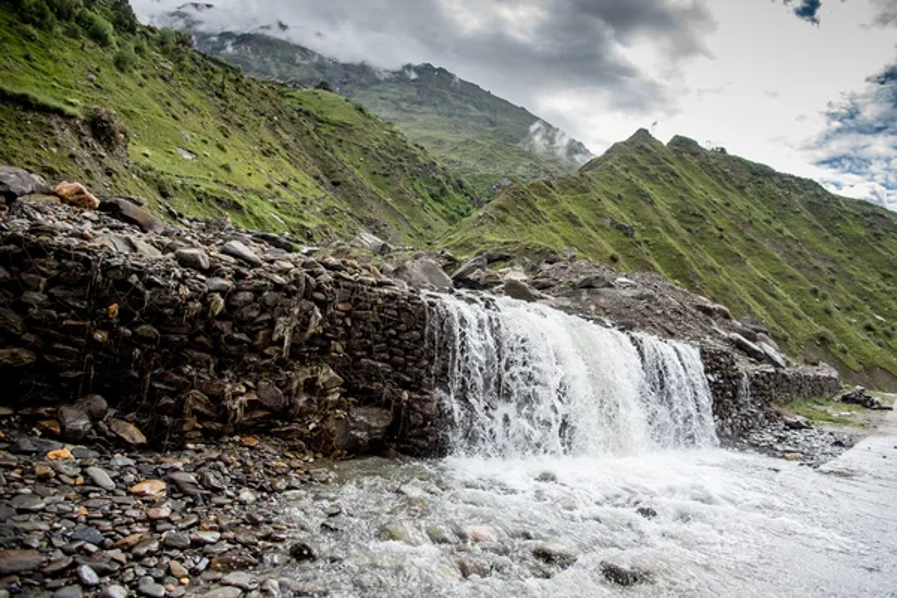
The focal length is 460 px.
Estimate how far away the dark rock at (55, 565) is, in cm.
510.2
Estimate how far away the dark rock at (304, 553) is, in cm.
645.3
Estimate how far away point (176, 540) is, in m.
6.06
